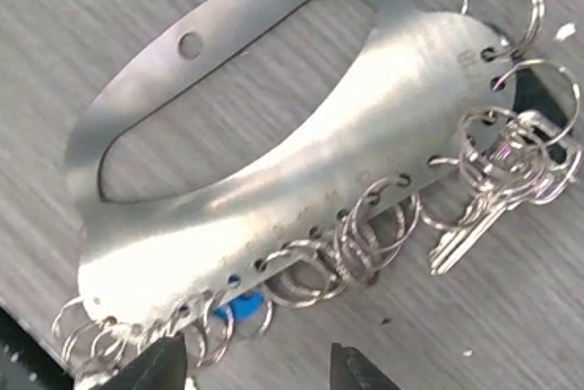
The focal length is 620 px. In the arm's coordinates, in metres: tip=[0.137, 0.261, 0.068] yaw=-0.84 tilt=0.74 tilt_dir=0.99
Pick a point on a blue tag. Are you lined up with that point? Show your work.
Blue tag: pixel (245, 310)
Where the gripper would land if lowered straight down: (296, 314)
Offset right in the picture ≈ -0.017 m
Offset up in the picture ≈ 0.000 m
Picture right, in the arm's axes = (cos(yaw), sin(yaw)) = (cos(-0.84), sin(-0.84)) = (0.667, -0.745)
Picture up, in the arm's axes = (-sin(yaw), cos(yaw)) = (0.745, 0.667)
Move = offset right × picture right + offset up × picture up = -0.017 × (0.667, -0.745) + 0.000 × (0.745, 0.667) = (-0.011, 0.013) m
New position = tip + move = (0.137, 0.261) + (-0.011, 0.013) = (0.126, 0.274) m
Distance to move = √((-0.011)² + 0.013²) = 0.017 m
Lined up (within 0.02 m)? 0.017 < 0.02, so yes
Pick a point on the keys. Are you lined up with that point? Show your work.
Keys: pixel (464, 236)
Where the gripper would land if lowered straight down: (296, 314)
Offset right in the picture ≈ 0.052 m
Offset up in the picture ≈ 0.028 m
Picture right, in the arm's axes = (cos(yaw), sin(yaw)) = (cos(-0.84), sin(-0.84)) = (0.667, -0.745)
Picture up, in the arm's axes = (-sin(yaw), cos(yaw)) = (0.745, 0.667)
Move = offset right × picture right + offset up × picture up = 0.052 × (0.667, -0.745) + 0.028 × (0.745, 0.667) = (0.056, -0.020) m
New position = tip + move = (0.137, 0.261) + (0.056, -0.020) = (0.193, 0.241) m
Distance to move = √(0.056² + (-0.020)²) = 0.059 m
Lined up (within 0.02 m)? 0.059 ≥ 0.02, so no
